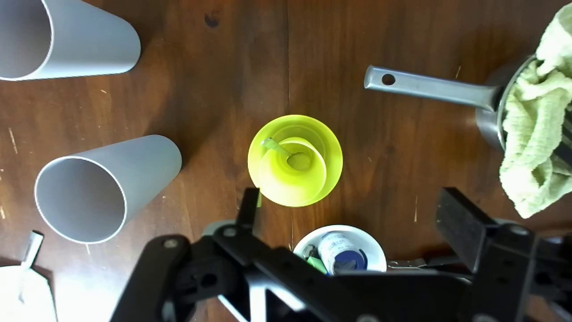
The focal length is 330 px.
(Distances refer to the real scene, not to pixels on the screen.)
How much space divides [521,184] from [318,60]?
26.9 cm

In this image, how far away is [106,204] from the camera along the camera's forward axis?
0.379 meters

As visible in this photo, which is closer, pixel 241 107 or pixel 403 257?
pixel 241 107

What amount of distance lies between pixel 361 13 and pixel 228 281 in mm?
390

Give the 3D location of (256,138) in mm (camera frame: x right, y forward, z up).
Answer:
(-41, 418, 32)

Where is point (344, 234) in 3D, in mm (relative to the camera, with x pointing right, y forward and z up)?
(77, 455, -98)

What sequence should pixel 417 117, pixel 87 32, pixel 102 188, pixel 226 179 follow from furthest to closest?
pixel 226 179
pixel 417 117
pixel 102 188
pixel 87 32

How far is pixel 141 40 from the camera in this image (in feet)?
1.418

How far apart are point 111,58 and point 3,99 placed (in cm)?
22.8

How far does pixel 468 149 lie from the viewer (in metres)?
0.445

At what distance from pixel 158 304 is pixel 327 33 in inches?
15.73

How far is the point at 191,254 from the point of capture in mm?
110

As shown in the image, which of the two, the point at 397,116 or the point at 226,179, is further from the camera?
the point at 226,179

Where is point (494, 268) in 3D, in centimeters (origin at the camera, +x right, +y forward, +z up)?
(5.6, 8.9, -2.8)

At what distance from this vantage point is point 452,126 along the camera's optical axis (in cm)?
43.9

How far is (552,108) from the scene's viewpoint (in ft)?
1.078

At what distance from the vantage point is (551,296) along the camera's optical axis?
11.5 cm

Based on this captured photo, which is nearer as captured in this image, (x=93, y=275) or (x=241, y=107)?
(x=241, y=107)

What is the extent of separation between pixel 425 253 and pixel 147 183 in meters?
0.394

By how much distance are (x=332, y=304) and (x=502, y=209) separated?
48.7 centimetres

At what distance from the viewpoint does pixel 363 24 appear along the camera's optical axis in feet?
1.355

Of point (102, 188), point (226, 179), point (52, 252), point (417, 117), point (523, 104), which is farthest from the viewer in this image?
point (52, 252)

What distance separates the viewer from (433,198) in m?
0.464
